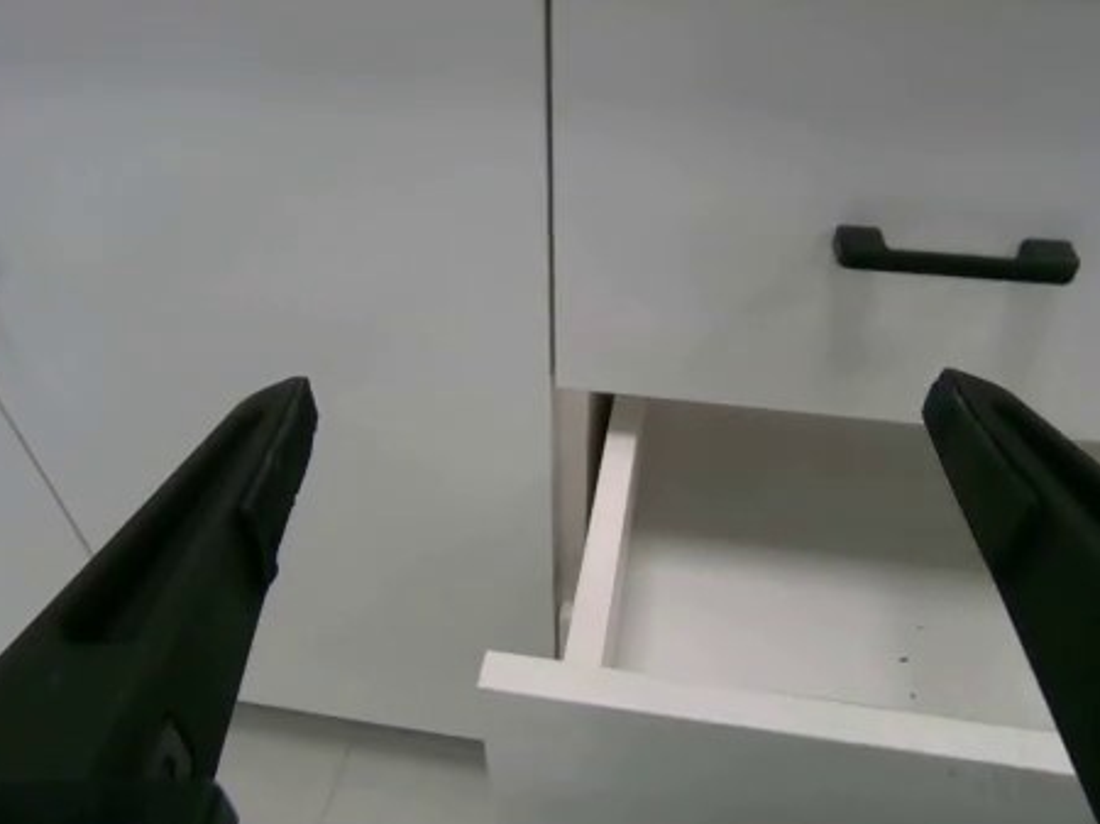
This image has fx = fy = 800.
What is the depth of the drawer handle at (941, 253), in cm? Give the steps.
True span ≈ 10.7 cm
Edge pixels: (833, 246), (1080, 264)
Span in pixels = sqrt((1080 - 833)^2 + (264 - 246)^2) = 248 px
Depth = focal length * true span / span in pixels = 800 * 10.7 / 248 = 34.5 cm
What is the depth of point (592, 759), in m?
0.338
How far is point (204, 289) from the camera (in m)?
0.455
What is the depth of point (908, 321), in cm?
40.0
